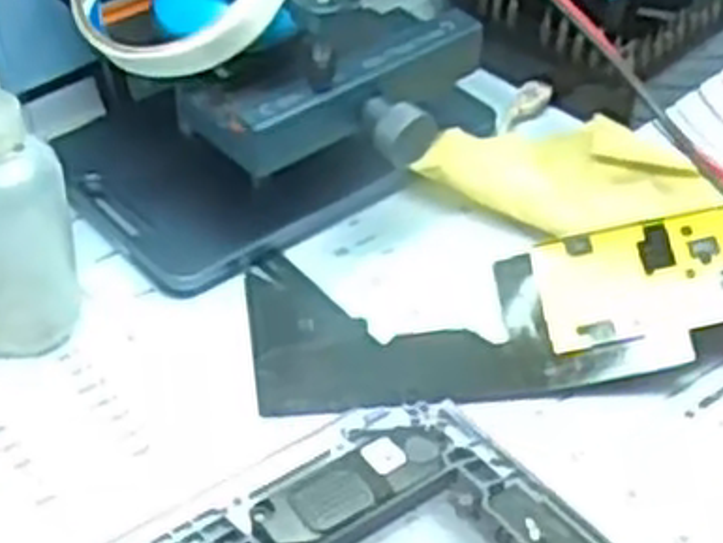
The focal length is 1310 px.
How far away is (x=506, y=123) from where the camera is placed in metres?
0.525

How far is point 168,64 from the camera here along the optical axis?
412 mm

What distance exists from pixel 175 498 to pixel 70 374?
2.49 inches

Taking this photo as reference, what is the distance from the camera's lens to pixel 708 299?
427 mm

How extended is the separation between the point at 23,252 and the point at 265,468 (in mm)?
104

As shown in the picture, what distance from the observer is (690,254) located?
437 mm

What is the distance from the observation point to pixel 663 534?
0.385 m

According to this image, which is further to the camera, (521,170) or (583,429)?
(521,170)

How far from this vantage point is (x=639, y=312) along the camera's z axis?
429 millimetres

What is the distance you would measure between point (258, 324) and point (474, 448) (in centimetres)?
8.7

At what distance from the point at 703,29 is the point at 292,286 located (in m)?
0.210

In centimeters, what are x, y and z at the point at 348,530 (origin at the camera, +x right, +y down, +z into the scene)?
(-0.4, 7.4, 37.1)

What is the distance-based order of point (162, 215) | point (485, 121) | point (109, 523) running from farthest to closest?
point (485, 121)
point (162, 215)
point (109, 523)

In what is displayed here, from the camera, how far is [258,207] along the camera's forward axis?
1.582 feet

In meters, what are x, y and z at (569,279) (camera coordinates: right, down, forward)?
(0.069, 0.003, 0.439)

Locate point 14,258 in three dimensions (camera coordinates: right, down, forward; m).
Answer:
(-0.111, -0.004, 0.410)

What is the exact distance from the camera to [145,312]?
44.5 cm

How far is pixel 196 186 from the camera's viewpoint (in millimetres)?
487

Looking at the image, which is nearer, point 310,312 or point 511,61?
point 310,312

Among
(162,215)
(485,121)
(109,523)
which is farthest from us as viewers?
(485,121)

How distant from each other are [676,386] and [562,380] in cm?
3.8

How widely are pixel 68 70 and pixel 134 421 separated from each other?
152 mm

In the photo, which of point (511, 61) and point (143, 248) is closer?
point (143, 248)
